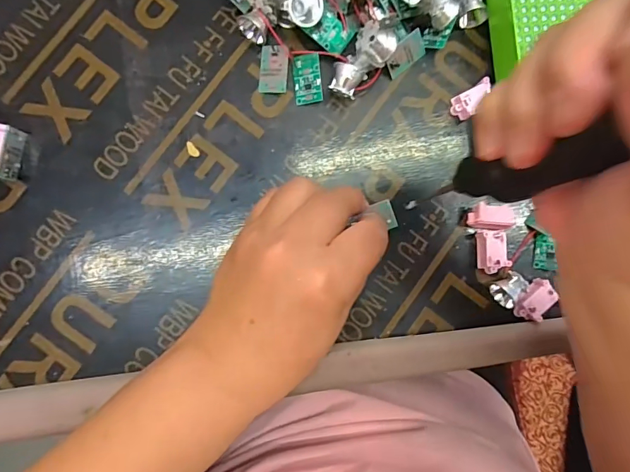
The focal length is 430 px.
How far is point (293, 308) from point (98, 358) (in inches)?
6.05

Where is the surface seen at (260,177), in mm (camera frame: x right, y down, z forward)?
(-38, -41, 296)

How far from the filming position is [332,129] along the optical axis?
0.304 metres

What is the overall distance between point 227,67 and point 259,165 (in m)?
0.073

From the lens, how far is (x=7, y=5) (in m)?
0.289

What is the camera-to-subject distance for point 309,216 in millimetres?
239

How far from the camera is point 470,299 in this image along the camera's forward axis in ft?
0.996

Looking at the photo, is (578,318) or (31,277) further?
(31,277)

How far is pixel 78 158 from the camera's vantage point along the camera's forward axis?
286mm

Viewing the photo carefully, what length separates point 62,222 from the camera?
11.14 inches

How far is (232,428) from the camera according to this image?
23.7cm

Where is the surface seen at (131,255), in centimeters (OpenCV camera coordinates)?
(-12.1, 1.3, 28.4)

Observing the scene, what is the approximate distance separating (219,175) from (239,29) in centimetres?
10.4

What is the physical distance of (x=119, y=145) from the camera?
0.948ft

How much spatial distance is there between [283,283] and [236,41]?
0.611 feet

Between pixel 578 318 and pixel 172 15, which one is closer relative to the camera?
pixel 578 318

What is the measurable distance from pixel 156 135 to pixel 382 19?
0.172m

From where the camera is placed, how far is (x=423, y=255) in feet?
0.995

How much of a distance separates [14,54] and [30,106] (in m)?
0.036

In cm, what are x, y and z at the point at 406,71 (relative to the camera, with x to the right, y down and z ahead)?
(6.6, -11.9, 31.1)

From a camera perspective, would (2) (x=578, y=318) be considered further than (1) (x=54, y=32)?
No
